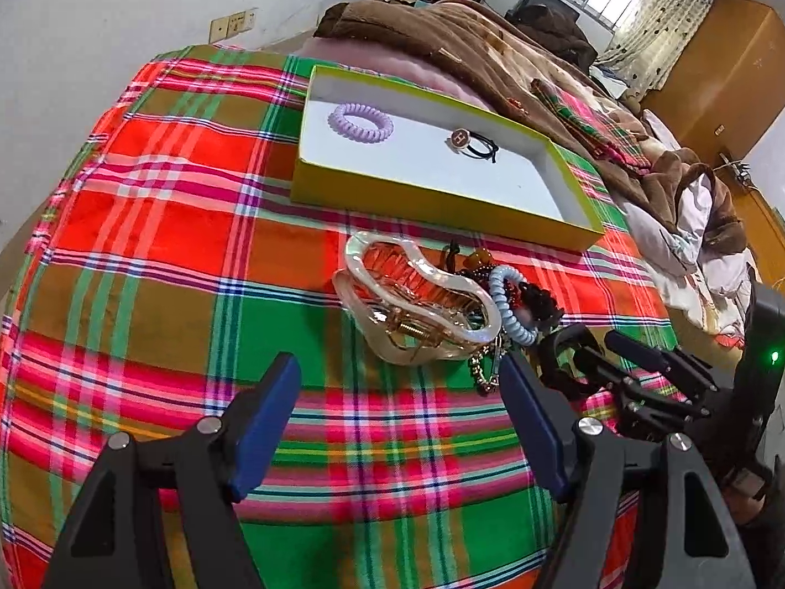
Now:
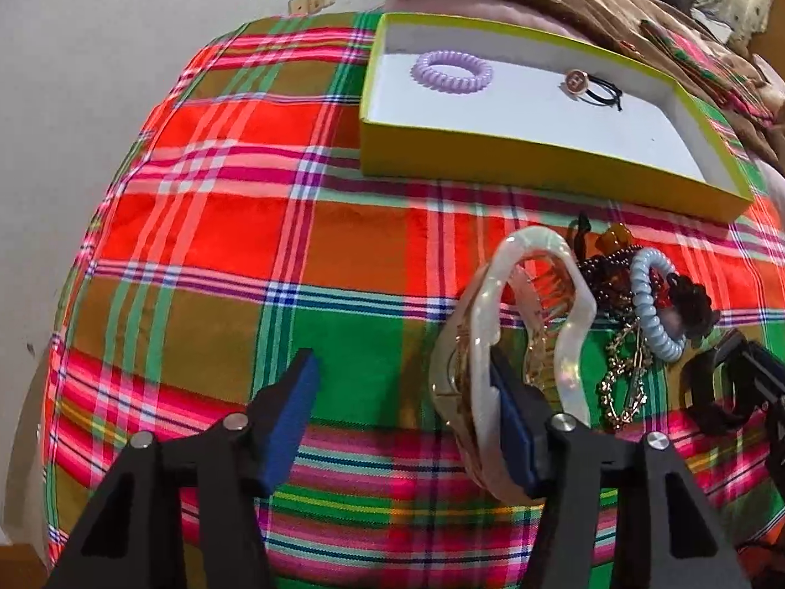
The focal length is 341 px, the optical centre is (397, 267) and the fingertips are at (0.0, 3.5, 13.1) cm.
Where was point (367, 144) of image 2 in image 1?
[299, 178]
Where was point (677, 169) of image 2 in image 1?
[536, 210]
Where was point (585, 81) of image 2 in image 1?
[467, 138]
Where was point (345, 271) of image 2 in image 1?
[280, 272]
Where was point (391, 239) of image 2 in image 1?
[313, 252]
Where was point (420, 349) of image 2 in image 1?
[338, 331]
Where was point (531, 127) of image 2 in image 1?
[418, 173]
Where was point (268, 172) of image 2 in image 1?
[216, 190]
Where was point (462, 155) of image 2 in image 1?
[367, 193]
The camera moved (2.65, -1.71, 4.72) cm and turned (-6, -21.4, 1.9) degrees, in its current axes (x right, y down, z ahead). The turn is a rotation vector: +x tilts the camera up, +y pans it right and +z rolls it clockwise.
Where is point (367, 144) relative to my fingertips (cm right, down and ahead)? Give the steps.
Same point in image 1: (299, 178)
Lens distortion: too large to triangulate
Depth ≈ 14.5 cm
Right of the camera ≈ -1.3 cm
Down from the camera ≈ -5.5 cm
Offset = (right, down, depth) - fingertips = (-1.3, -5.5, 14.5) - (0.0, 3.5, 13.1) = (-1.3, -9.0, 1.4) cm
Between the fingers? no
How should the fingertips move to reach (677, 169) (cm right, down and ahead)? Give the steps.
Same point in image 1: (536, 210)
Lens distortion: too large to triangulate
Depth ≈ 18.4 cm
Right of the camera ≈ 21.1 cm
Down from the camera ≈ -7.4 cm
Offset = (right, down, depth) - fingertips = (21.1, -7.4, 18.4) - (0.0, 3.5, 13.1) = (21.1, -10.9, 5.3) cm
Between the fingers? no
